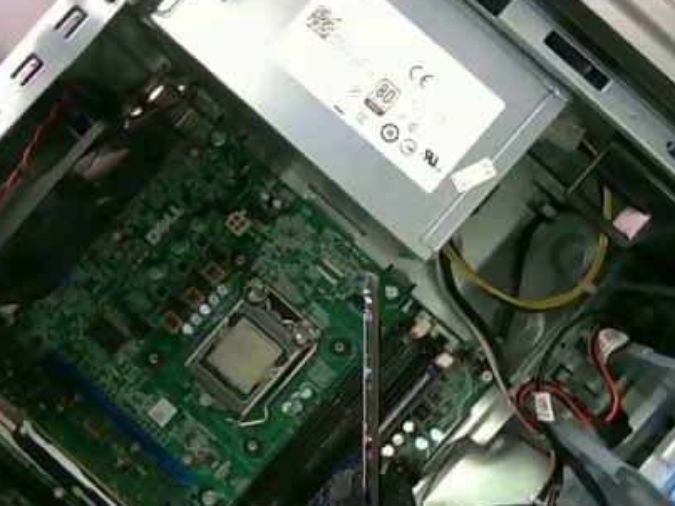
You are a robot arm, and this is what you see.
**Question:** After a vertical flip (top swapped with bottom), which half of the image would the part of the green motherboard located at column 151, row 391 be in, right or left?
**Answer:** Left.

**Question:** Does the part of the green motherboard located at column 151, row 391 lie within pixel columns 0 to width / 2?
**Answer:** Yes.

